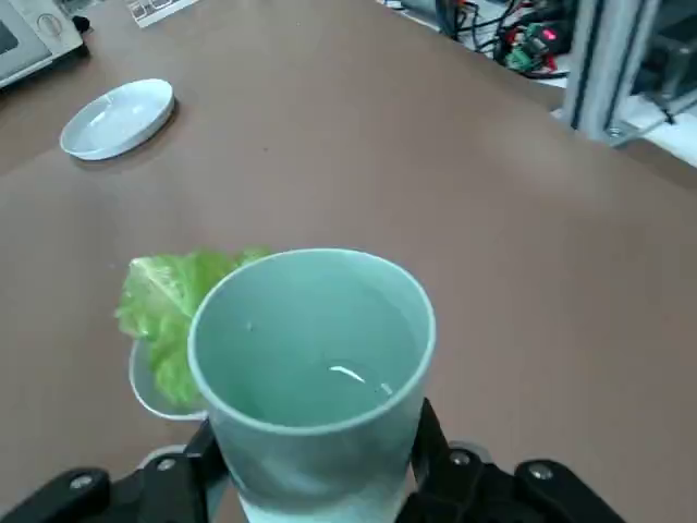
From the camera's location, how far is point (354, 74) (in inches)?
22.43

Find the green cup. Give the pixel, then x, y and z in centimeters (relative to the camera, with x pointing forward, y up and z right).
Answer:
(316, 371), at (16.8, -4.3, -1.3)

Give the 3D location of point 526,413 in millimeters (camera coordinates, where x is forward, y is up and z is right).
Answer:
(277, -99, 117)

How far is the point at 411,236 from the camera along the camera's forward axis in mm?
386

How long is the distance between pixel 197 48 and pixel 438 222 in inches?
23.97

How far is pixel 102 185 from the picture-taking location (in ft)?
1.829

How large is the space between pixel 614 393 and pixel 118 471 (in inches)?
14.21

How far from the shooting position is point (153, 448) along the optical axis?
325 mm

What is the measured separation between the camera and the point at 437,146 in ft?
1.471

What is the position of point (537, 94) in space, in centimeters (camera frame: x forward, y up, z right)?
(45.6, 18.4, 20.4)

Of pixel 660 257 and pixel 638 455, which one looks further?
pixel 660 257

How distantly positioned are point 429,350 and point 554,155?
36.2cm

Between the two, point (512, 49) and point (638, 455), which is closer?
point (638, 455)

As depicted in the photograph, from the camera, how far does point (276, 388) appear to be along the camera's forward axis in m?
0.163

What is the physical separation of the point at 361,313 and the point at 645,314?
0.251m

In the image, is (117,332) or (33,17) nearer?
(117,332)

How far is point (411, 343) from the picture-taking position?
13.8 cm

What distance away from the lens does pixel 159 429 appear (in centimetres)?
33.4
